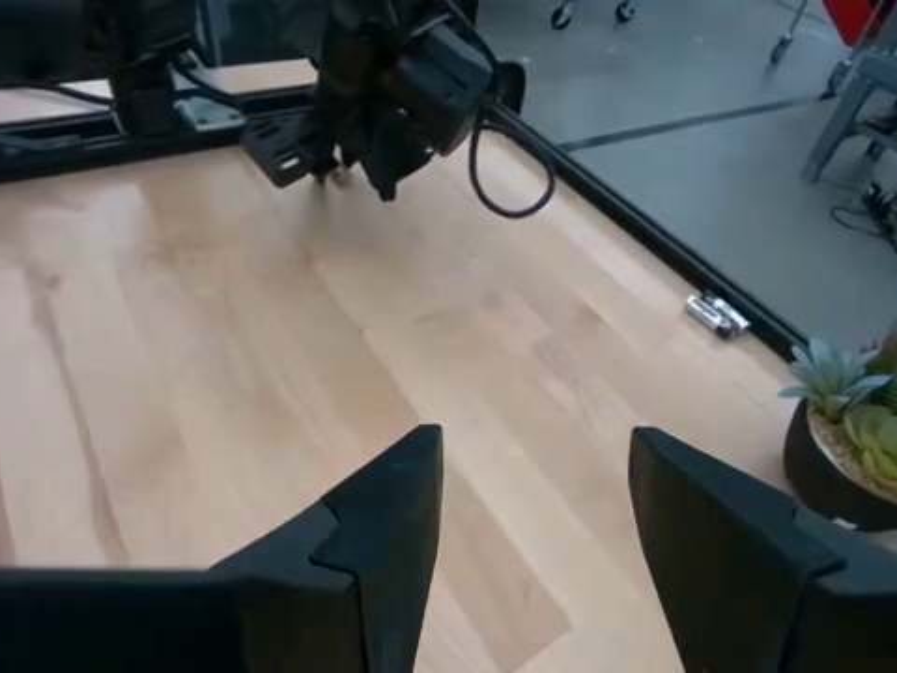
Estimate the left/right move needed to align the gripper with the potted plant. That's 8.7 inches right.
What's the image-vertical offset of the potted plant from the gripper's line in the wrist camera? Looks like 5.1 inches down.
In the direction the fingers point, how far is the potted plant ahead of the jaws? Around 8.0 inches to go.
